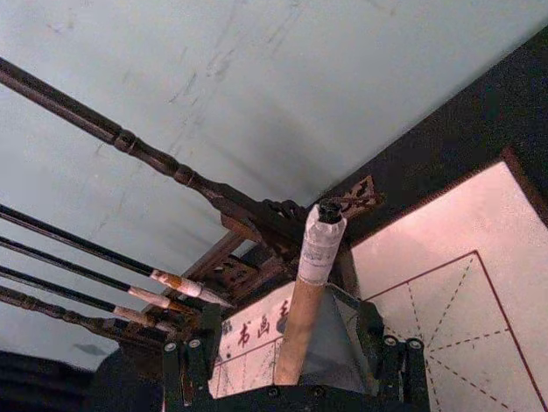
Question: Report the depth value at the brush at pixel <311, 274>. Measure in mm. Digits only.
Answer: 142

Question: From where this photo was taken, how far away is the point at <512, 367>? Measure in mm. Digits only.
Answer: 172

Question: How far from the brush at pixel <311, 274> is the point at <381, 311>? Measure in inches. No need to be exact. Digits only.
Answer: 5

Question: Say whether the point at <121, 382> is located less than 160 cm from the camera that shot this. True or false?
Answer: True.

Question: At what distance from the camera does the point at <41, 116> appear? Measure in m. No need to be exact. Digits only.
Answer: 0.33

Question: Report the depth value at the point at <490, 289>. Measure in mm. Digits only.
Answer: 196

